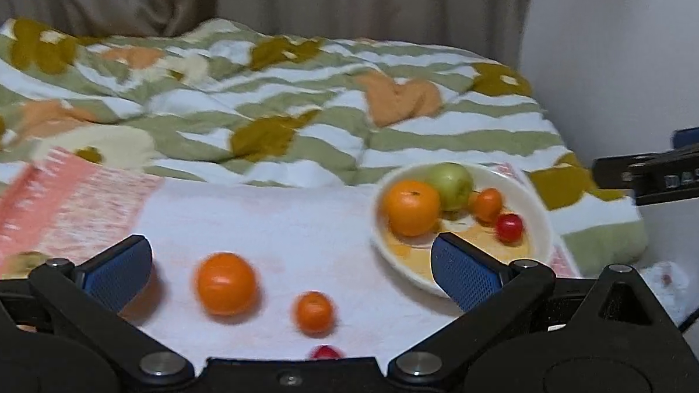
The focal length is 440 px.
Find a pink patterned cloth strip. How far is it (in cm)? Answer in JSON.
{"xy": [72, 207], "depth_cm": 47.9}
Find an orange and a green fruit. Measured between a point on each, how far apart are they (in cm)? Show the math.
Orange: pixel (412, 202), depth ≈ 41.5 cm
Green fruit: pixel (451, 179), depth ≈ 44.0 cm
Difference across the image ≈ 5.4 cm
Depth difference = 44.0 - 41.5 = 2.5 cm
Total distance = sqrt(difference across the image^2 + depth difference^2) = sqrt(5.4^2 + 2.5^2) = 6.0 cm
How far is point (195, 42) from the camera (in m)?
1.354
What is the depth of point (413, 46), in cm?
138.6
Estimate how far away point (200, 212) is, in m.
0.479
